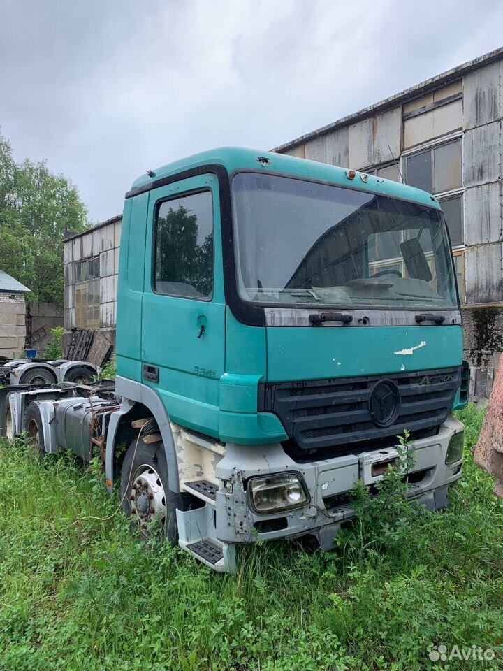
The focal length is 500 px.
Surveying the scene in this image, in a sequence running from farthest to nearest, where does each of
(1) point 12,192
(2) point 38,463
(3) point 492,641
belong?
(1) point 12,192, (2) point 38,463, (3) point 492,641

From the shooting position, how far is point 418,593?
255 centimetres

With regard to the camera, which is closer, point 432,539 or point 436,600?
point 436,600

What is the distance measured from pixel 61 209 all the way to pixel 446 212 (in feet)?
97.3

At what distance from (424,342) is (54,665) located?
2.79 m

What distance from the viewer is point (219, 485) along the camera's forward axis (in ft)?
8.95

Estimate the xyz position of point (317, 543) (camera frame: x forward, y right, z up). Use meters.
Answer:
(3.13, 0.42, -1.31)

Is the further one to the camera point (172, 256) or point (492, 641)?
point (172, 256)

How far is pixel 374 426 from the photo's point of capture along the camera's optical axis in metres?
3.11

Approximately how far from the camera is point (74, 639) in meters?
2.56

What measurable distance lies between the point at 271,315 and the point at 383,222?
1344 millimetres

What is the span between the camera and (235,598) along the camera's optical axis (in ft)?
8.61

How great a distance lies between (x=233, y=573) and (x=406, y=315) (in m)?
1.90

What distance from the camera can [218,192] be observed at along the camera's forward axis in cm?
284

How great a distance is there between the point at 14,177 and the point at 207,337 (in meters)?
33.1

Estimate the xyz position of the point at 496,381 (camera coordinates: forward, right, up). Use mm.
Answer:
(1547, 763, -145)

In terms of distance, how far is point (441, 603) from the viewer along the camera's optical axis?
103 inches

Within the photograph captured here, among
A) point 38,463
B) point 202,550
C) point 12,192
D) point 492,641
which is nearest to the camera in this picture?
point 492,641

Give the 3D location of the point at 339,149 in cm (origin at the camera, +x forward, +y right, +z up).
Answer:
(945, 167, 353)

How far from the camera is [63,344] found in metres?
17.9

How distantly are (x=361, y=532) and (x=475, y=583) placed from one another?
672 millimetres

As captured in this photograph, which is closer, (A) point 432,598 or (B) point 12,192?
(A) point 432,598

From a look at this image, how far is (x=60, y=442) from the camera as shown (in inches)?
215
